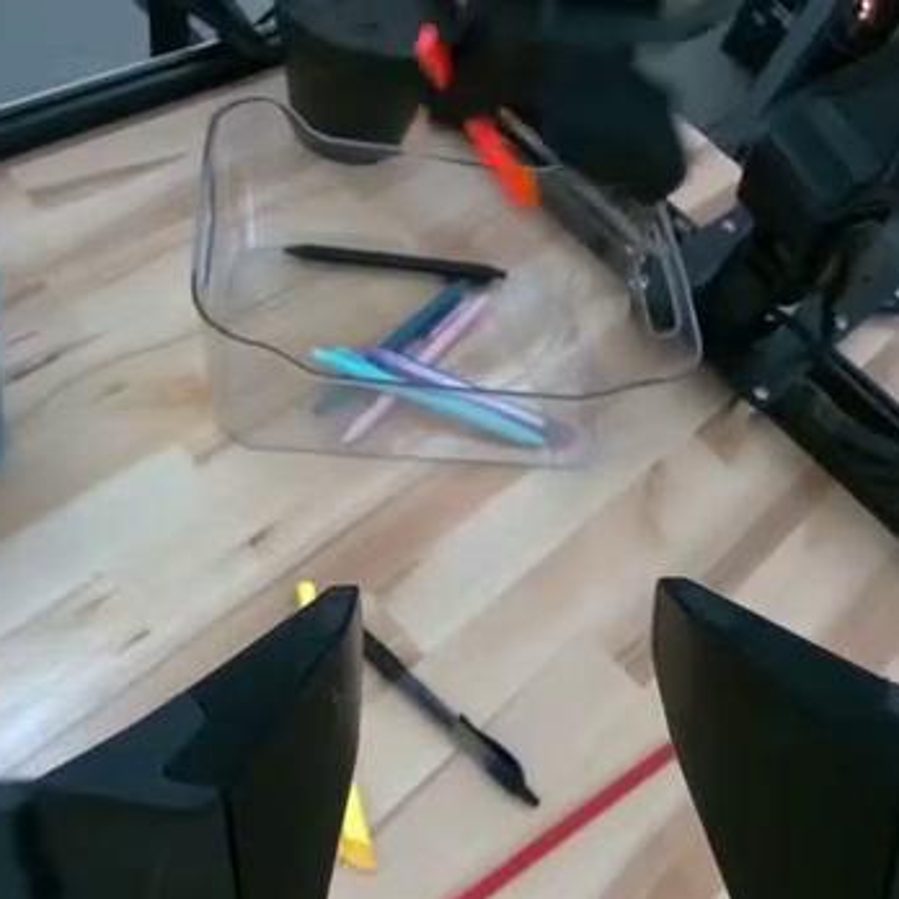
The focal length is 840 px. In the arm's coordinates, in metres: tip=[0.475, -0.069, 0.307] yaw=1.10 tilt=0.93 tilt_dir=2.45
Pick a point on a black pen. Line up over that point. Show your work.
Black pen: at (445, 716)
Going straight down, the gripper lands at: (251, 871)
Error right in the image ≈ 0.086 m
Error up in the image ≈ 0.071 m
Image right, in the arm's axes = (cos(yaw), sin(yaw)) = (cos(1.10), sin(1.10)) = (0.454, 0.891)
Image up, in the arm's axes = (-sin(yaw), cos(yaw)) = (-0.891, 0.454)
Move = error right × image right + error up × image up = 0.086 × (0.454, 0.891) + 0.071 × (-0.891, 0.454) = (-0.024, 0.109) m
Target = tip + move = (0.475, -0.069) + (-0.024, 0.109) = (0.451, 0.040) m
Length of the move = √((-0.024)² + 0.109²) = 0.112 m
Lined up already (within 0.02 m)? 0.112 ≥ 0.02, so no
